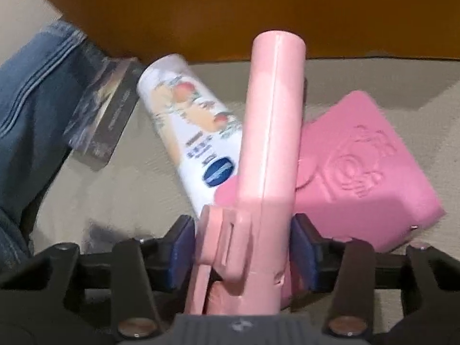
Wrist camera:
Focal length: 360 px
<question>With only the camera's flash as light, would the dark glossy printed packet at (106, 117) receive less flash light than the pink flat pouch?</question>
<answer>yes</answer>
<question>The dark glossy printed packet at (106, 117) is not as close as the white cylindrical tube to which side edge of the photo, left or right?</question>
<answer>right</answer>
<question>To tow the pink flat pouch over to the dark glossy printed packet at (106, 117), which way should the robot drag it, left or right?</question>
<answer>left</answer>
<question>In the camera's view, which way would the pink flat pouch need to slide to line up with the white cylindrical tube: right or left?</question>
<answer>left</answer>
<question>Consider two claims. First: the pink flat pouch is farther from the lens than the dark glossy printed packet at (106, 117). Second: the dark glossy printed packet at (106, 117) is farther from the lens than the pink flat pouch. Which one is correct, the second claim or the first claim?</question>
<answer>the second claim</answer>
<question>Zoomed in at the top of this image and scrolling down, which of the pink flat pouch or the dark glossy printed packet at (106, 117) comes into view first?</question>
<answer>the dark glossy printed packet</answer>
